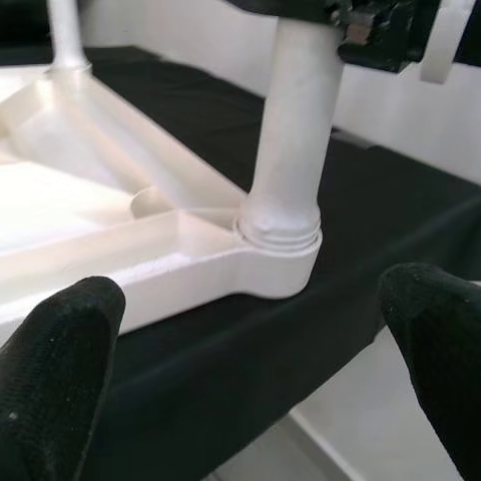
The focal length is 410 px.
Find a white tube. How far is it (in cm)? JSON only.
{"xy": [279, 219], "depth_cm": 25.1}
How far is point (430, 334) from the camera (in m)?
0.080
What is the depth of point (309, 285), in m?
0.277
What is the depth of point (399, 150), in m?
0.564
